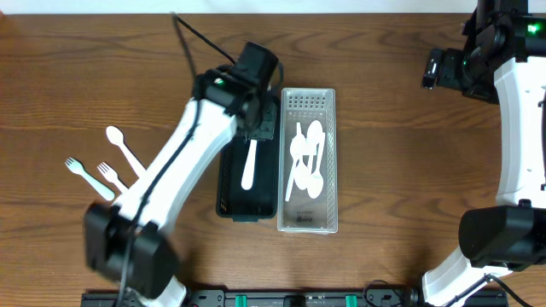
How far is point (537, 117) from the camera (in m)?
0.443
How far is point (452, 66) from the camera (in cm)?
65.0
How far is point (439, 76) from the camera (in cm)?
65.1
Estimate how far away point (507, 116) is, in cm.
47.6
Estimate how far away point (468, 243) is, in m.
0.502
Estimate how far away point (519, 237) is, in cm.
43.4
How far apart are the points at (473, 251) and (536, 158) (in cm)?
13.5
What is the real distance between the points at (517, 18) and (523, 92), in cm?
9.7
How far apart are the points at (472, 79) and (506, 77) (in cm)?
13.3
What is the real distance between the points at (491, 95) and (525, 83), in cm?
19.8
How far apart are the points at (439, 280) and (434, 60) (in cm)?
36.9
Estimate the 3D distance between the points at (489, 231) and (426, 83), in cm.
31.1
